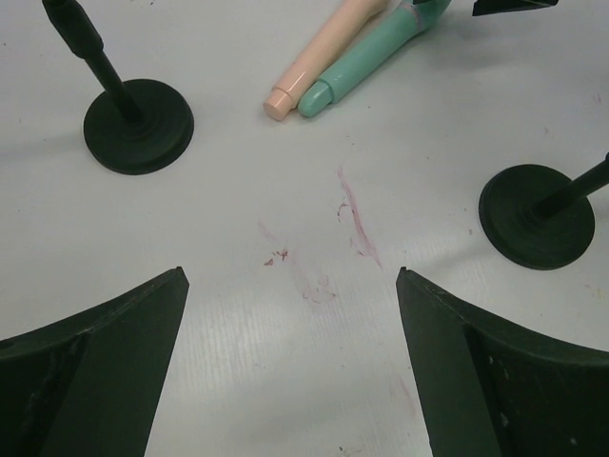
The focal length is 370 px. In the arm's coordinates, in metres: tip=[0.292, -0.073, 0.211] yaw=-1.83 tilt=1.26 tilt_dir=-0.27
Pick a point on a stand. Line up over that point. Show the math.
Stand: pixel (536, 211)
Spot straight below the gripper: (293, 336)
Gap right in the image ≈ 0.232 m
Gap up in the image ≈ 0.114 m
Image right, in the arm's axes = (cos(yaw), sin(yaw)) = (cos(-1.83), sin(-1.83)) = (-0.256, -0.967)
Image up, in the arm's axes = (-sin(yaw), cos(yaw)) = (0.967, -0.256)
Move = gap right × image right + gap up × image up = 0.232 × (-0.256, -0.967) + 0.114 × (0.967, -0.256) = (0.051, -0.254) m
Goal = tip + move = (0.292, -0.073) + (0.051, -0.254) = (0.343, -0.327) m
Distance to move = √(0.051² + (-0.254)²) = 0.259 m
Lined up already (within 0.02 m)? 0.259 ≥ 0.02, so no
